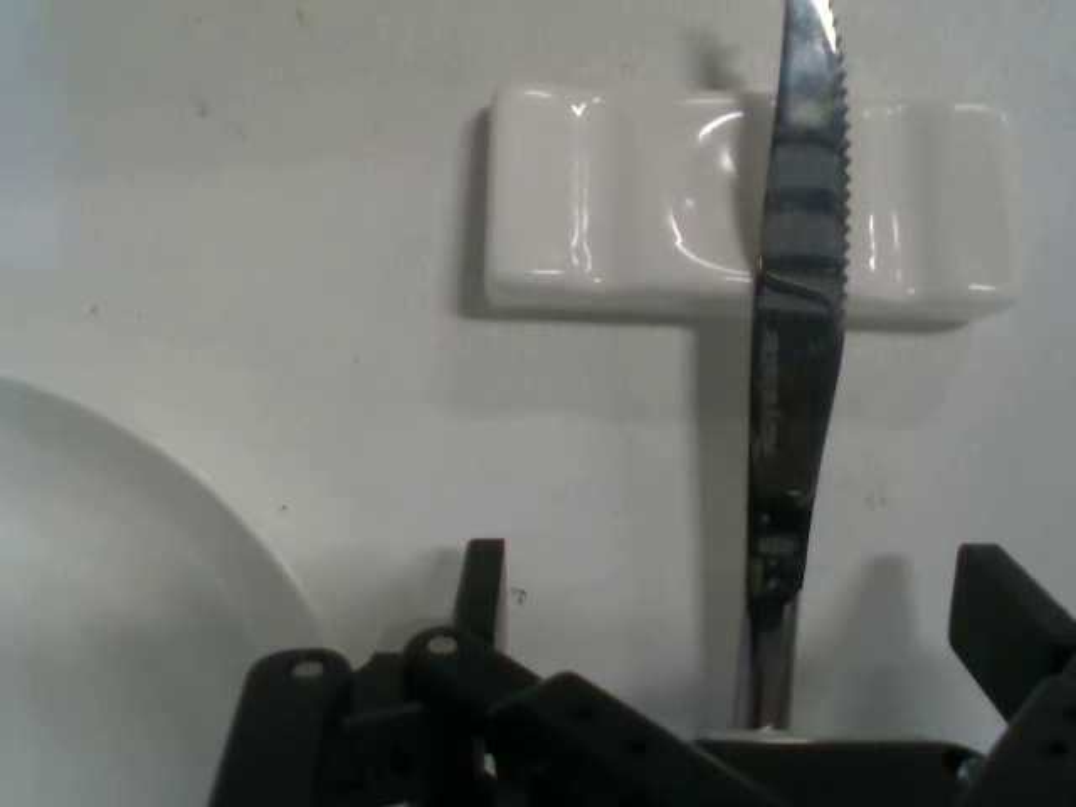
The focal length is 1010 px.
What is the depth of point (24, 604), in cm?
20.1
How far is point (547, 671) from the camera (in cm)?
21.0
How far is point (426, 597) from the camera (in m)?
0.209
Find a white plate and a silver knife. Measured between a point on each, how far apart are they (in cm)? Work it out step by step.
White plate: at (140, 596), depth ≈ 19.9 cm
Silver knife: at (797, 340), depth ≈ 20.0 cm
Offset across the image ≈ 13.8 cm
Depth offset = 20.0 - 19.9 = 0.1 cm
Total distance = √(offset across the image² + depth offset²) = √(13.8² + 0.1²) = 13.8 cm
